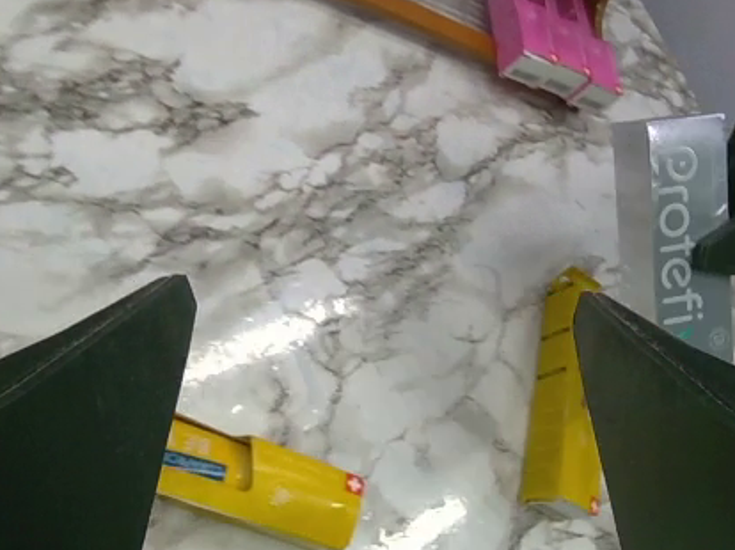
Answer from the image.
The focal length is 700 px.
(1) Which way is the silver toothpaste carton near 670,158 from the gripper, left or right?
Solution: Hmm, right.
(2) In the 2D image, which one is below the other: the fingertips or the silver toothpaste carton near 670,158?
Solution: In the 2D image, the fingertips are below the silver toothpaste carton near 670,158.
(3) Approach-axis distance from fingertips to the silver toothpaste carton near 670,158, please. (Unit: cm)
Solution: Around 15.8 centimeters to go.
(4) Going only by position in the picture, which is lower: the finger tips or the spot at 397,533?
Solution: In the picture, the spot at 397,533 appears lower than the finger tips.
